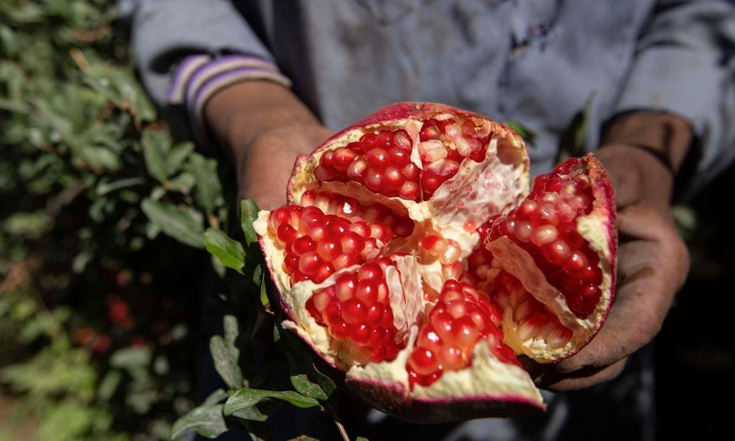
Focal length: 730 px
width of the striped cuff:
8 cm.
